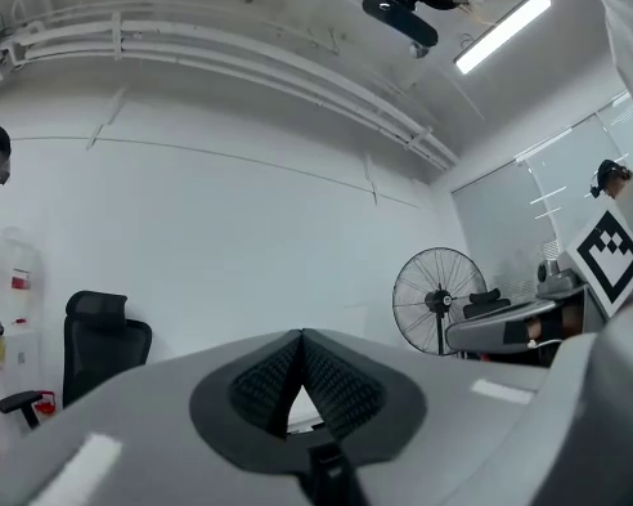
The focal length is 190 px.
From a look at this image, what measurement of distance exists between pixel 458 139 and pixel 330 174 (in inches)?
92.49

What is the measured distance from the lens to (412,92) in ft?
7.11

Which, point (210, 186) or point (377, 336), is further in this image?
point (377, 336)

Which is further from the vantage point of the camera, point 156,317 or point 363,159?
point 363,159

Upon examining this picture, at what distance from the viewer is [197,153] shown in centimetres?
113.9

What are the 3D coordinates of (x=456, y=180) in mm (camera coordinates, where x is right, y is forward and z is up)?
(2078, 2421, 1017)

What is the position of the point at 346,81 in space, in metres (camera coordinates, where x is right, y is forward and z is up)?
(0.275, 1.262, 1.418)

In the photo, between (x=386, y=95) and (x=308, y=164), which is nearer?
(x=308, y=164)

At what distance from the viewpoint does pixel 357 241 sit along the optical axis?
1677mm

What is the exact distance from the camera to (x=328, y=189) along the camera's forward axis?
65.96 inches

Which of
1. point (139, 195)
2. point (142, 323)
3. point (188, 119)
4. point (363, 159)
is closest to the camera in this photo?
point (142, 323)

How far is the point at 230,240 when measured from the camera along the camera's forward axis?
114.1 centimetres

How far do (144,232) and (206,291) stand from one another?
50.8 cm

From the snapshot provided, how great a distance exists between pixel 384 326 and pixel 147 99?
281.6cm

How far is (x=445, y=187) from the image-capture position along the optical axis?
2.56 m

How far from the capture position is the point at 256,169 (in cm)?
135.7

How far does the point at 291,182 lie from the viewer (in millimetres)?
1489

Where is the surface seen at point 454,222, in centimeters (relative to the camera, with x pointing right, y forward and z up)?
(198.3, 244.8, 40.5)

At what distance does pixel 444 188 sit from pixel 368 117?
5.779 ft

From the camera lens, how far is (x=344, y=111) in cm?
154.3

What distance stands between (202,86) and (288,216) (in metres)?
1.57

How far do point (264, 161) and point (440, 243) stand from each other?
2.50 metres

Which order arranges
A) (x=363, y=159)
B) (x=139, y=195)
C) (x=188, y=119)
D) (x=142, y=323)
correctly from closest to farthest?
(x=142, y=323) → (x=139, y=195) → (x=188, y=119) → (x=363, y=159)
